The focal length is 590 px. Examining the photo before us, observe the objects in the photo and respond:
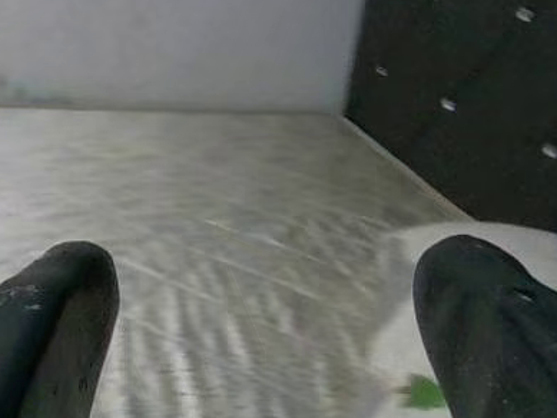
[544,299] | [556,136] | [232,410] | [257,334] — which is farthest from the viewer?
[556,136]

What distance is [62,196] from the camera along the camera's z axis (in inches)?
37.20

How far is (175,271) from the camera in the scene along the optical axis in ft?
2.645

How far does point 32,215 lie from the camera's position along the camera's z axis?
0.876 metres

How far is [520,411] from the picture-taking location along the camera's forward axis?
0.072 m

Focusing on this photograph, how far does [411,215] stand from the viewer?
1.064m

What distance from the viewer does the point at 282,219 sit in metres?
0.985

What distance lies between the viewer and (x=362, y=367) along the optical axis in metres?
0.691

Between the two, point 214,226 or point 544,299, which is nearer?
point 544,299

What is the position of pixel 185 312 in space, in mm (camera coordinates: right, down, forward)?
(-118, 132, 728)

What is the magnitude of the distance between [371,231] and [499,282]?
3.009ft

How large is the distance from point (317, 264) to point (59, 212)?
0.410m

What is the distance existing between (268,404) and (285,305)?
7.10 inches

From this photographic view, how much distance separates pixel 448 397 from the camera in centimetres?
9.5

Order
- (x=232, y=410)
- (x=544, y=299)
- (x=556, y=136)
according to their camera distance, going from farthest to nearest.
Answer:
(x=556, y=136) > (x=232, y=410) > (x=544, y=299)

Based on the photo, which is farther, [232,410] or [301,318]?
[301,318]

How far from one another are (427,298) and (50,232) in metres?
0.825

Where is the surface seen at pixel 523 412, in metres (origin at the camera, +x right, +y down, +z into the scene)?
(0.030, 0.025, 0.072)

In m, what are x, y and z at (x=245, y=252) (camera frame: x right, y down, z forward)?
(-0.050, 0.067, 0.876)

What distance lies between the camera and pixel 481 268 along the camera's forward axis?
0.090m

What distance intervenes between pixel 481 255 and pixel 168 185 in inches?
38.20
